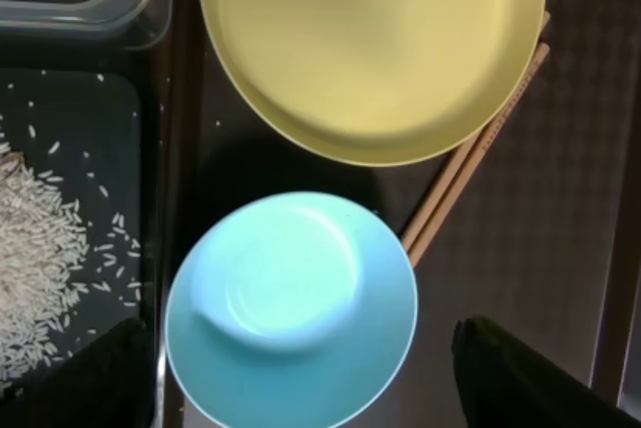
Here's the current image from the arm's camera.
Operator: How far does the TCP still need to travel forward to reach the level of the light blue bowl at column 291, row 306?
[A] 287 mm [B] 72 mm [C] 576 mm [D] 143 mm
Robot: [D]
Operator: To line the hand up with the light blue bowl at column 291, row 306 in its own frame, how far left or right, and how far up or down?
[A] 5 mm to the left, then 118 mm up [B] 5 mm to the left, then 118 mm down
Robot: [B]
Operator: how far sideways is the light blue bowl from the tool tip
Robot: 5 mm to the left
